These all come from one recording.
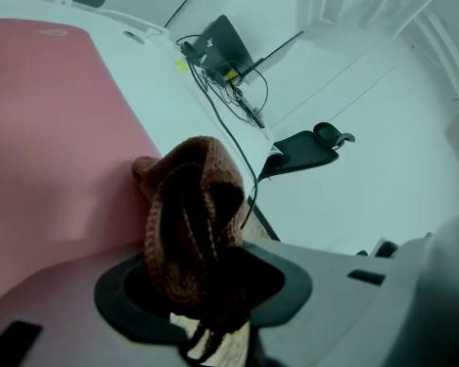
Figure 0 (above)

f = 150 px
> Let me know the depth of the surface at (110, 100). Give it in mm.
111 mm
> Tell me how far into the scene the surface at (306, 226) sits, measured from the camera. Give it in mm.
1852 mm
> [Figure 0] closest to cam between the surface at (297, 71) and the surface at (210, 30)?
The surface at (210, 30)
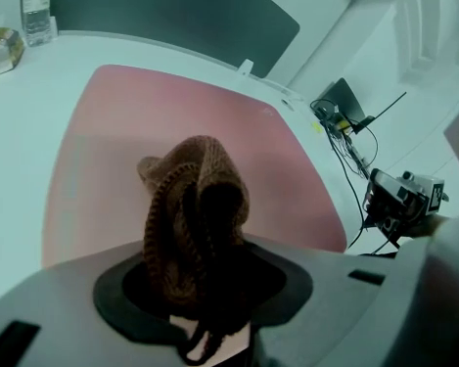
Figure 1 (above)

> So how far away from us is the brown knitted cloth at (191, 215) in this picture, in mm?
75 mm
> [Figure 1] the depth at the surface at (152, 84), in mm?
185 mm
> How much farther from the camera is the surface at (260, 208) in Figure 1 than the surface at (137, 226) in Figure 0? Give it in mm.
93 mm
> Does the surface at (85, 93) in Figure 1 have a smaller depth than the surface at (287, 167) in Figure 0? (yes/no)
Yes
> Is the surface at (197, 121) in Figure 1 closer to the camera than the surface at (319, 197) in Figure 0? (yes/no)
Yes
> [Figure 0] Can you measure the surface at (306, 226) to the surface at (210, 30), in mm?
2142 mm
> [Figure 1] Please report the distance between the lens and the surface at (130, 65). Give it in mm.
181 mm
